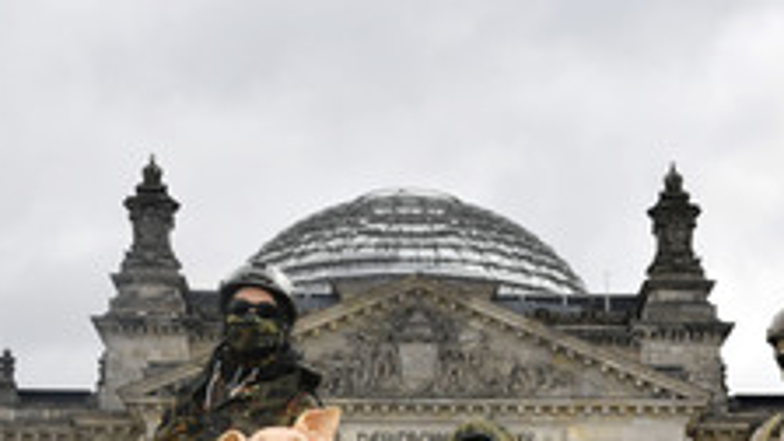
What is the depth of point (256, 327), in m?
5.715
